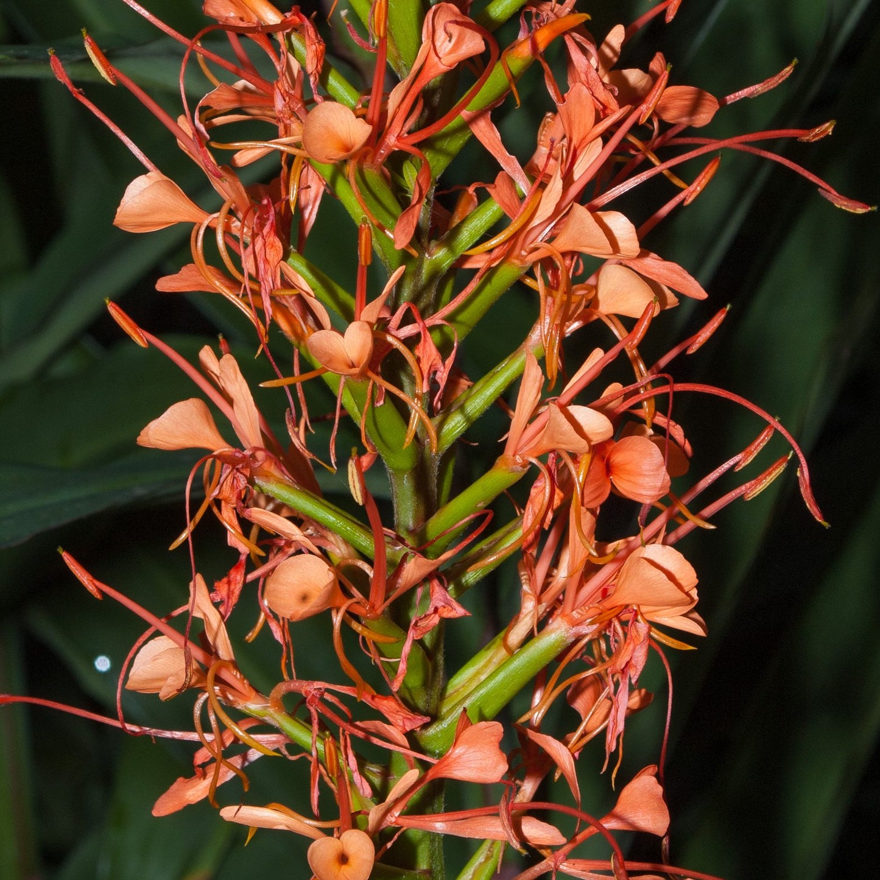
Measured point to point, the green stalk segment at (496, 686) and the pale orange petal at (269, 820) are 0.05 m apart.
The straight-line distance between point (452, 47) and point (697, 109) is 0.06 m.
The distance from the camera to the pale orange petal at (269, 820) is 0.28 m.
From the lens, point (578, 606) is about 0.30 m away.
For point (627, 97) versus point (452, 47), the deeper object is point (627, 97).
